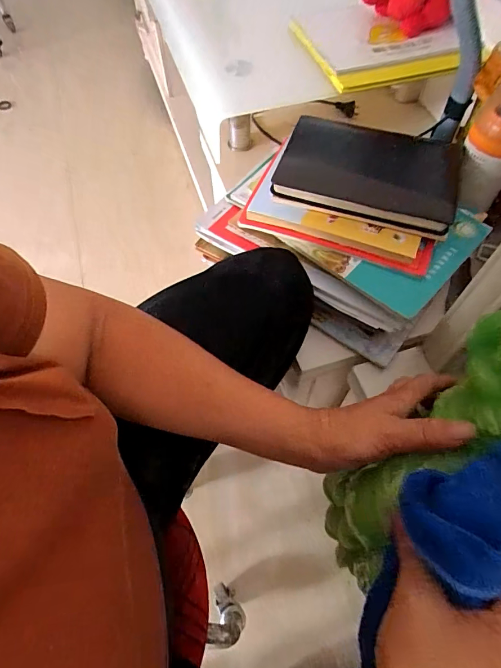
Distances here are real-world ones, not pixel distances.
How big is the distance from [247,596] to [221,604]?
6.4 cm

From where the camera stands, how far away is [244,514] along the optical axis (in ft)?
2.398

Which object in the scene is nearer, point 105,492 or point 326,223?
point 105,492

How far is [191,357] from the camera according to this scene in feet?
1.101

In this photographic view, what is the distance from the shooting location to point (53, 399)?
232 millimetres

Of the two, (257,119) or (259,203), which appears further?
(257,119)

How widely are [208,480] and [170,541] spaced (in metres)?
0.328

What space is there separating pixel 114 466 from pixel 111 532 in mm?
42

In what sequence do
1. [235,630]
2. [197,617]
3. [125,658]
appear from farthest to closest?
[235,630], [197,617], [125,658]

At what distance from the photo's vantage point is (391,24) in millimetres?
605

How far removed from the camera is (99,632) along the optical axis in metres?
0.215

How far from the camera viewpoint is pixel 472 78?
20.21 inches

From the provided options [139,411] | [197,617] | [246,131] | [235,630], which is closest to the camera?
[139,411]

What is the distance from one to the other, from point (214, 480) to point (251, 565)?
16.0cm

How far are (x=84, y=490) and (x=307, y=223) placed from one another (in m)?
0.369

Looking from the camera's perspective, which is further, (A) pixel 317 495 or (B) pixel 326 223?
(A) pixel 317 495

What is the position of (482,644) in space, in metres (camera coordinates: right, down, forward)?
(0.117, 0.156, 0.197)

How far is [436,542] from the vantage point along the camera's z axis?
218mm

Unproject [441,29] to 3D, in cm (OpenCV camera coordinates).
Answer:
(29.3, -46.6, 60.0)

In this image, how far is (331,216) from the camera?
0.466 meters

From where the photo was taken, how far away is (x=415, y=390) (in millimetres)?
337

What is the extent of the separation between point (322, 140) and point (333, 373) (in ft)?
0.997

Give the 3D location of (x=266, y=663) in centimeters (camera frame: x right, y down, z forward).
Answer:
(2.6, 53.8, 64.0)
